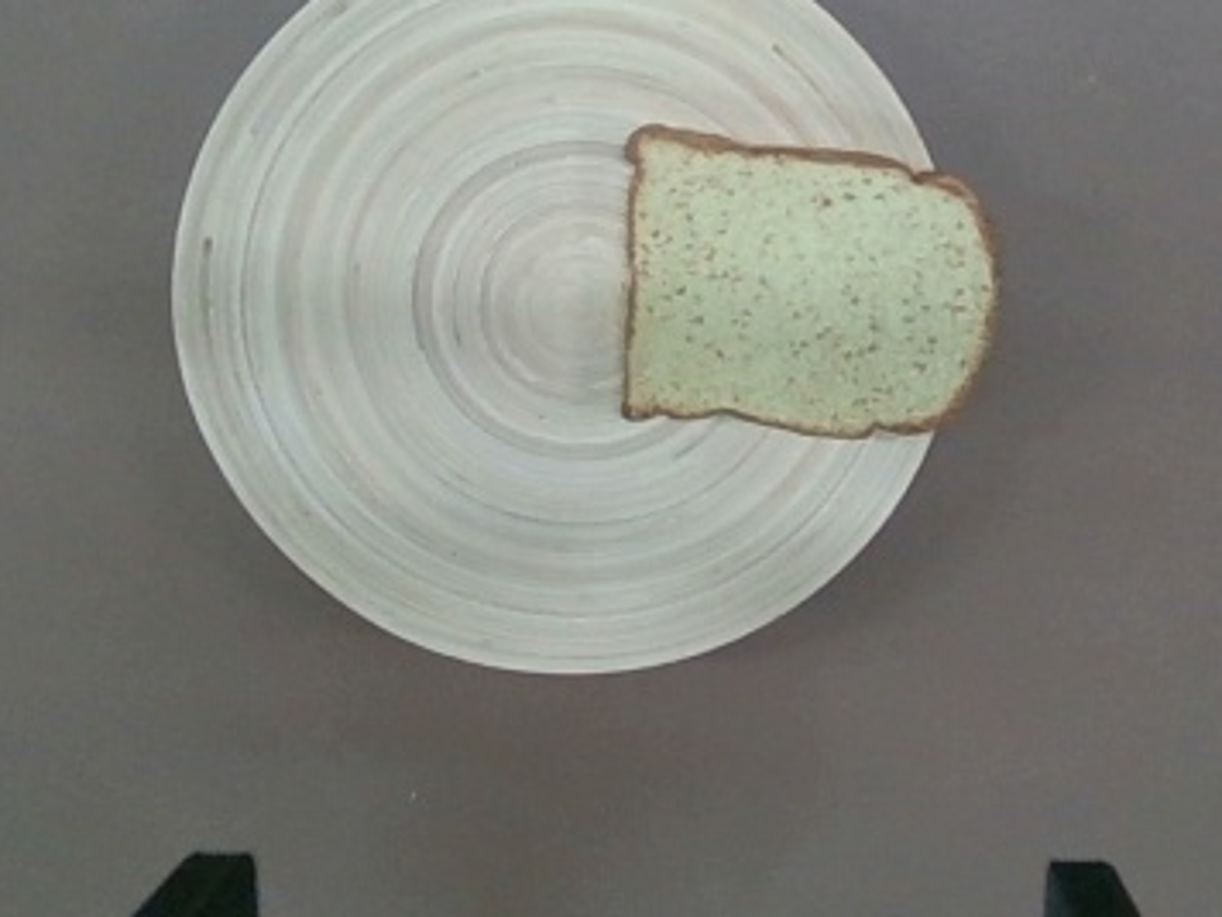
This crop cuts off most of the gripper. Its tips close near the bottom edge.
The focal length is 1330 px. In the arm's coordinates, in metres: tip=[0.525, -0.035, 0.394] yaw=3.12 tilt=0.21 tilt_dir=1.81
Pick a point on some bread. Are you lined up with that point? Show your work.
Bread: at (811, 297)
Going straight down, the gripper lands at: (660, 267)
Gap right in the image ~ 0.057 m
Gap up in the image ~ -0.011 m
Image right, in the arm's axes = (cos(yaw), sin(yaw)) = (cos(3.12), sin(3.12)) = (-1.000, 0.022)
Image up, in the arm's axes = (-sin(yaw), cos(yaw)) = (-0.022, -1.000)
Move = gap right * image right + gap up * image up = 0.057 * (-1.000, 0.022) + (-0.011) * (-0.022, -1.000) = (-0.057, 0.012) m
Goal = tip + move = (0.525, -0.035) + (-0.057, 0.012) = (0.468, -0.023) m
Length of the move = sqrt((-0.057)**2 + 0.012**2) = 0.058 m
Lined up (within 0.02 m)? 0.058 >= 0.02, so no
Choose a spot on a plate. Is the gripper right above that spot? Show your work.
Plate: at (399, 245)
Going straight down, the gripper lands at: (660, 267)
Gap right in the image ~ -0.103 m
Gap up in the image ~ 0.009 m
Image right, in the arm's axes = (cos(yaw), sin(yaw)) = (cos(3.12), sin(3.12)) = (-1.000, 0.022)
Image up, in the arm's axes = (-sin(yaw), cos(yaw)) = (-0.022, -1.000)
Move = gap right * image right + gap up * image up = -0.103 * (-1.000, 0.022) + 0.009 * (-0.022, -1.000) = (0.103, -0.011) m
Goal = tip + move = (0.525, -0.035) + (0.103, -0.011) = (0.628, -0.046) m
Length of the move = sqrt(0.103**2 + (-0.011)**2) = 0.104 m
Lined up (within 0.02 m)? 0.104 >= 0.02, so no
